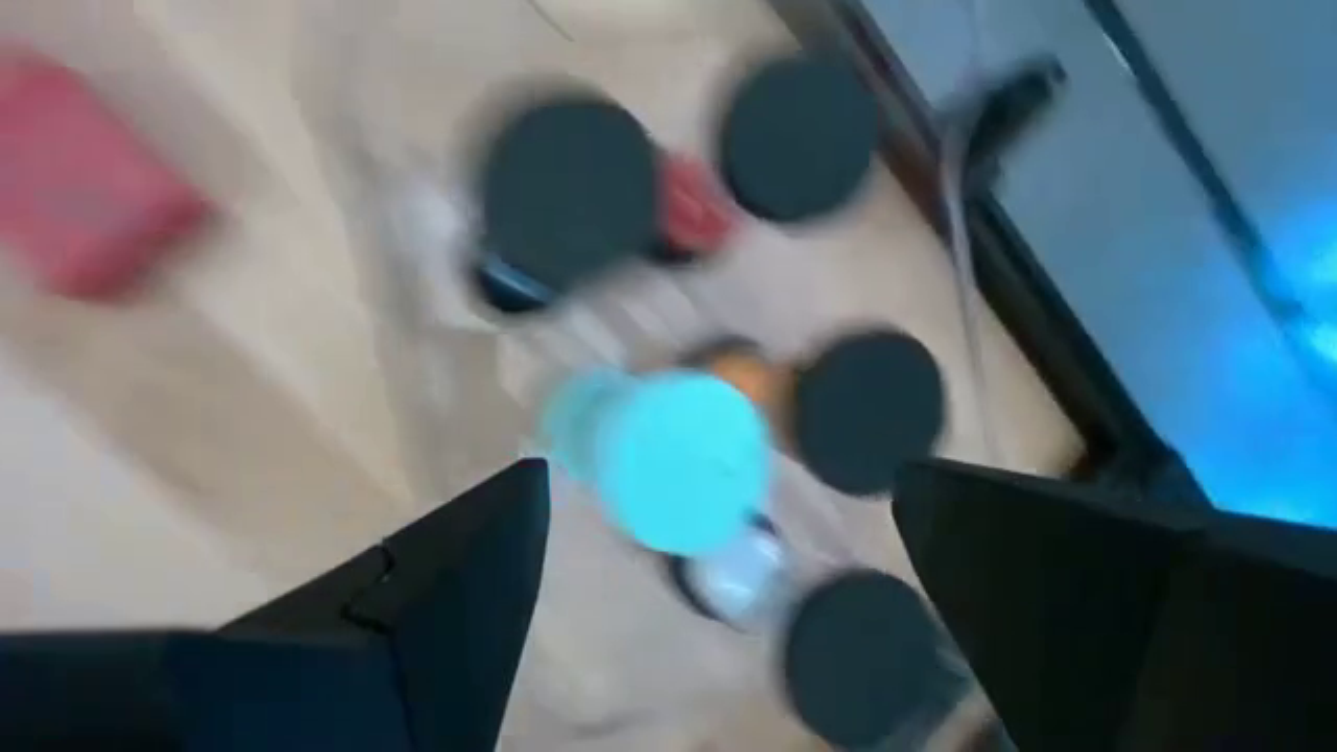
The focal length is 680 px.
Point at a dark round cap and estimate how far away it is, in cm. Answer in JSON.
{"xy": [801, 118], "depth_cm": 16.9}
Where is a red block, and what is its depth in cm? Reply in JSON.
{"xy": [99, 207], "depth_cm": 18.9}
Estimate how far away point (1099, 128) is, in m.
0.330
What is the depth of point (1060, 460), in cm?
32.9
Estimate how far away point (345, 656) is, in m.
0.053
